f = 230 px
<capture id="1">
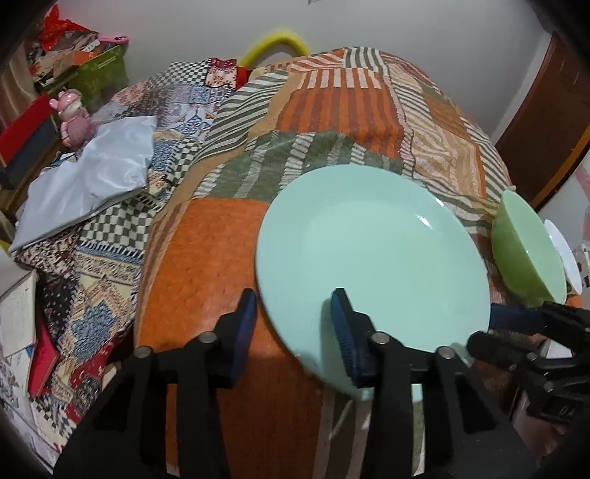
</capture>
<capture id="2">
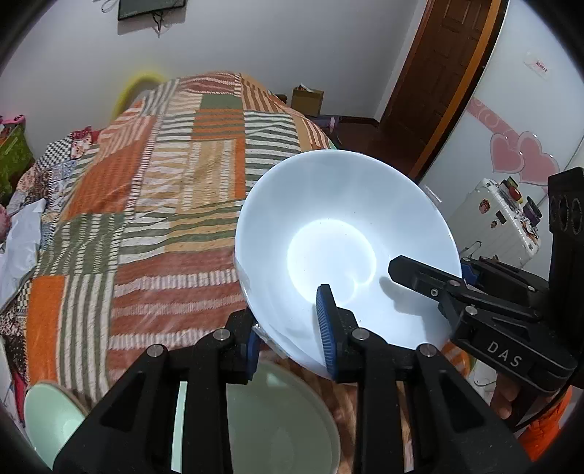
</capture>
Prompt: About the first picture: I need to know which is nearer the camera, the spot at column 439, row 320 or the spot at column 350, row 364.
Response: The spot at column 350, row 364.

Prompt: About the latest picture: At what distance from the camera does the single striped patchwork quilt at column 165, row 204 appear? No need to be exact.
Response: 32 cm.

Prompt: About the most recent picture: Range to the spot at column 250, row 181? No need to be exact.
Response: 39 cm.

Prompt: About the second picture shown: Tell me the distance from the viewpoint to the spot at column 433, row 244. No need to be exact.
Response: 14 cm.

